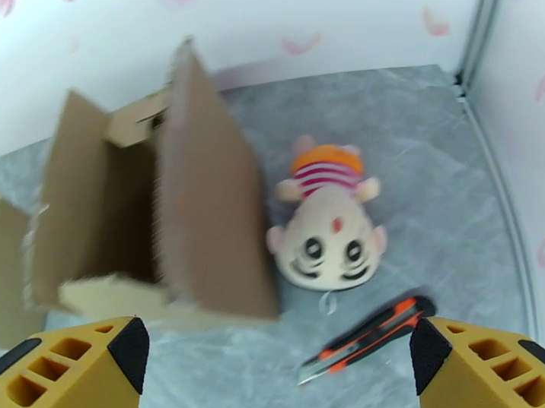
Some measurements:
Suppose the taped brown cardboard box seen at (x=148, y=226) moved straight down the image without any sideways drift. Would it end up in the left half of the frame? Answer: Yes.
To bring the plush toy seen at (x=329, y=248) within the gripper's grasp, should the gripper travel toward the camera image's right side? Answer: Yes.
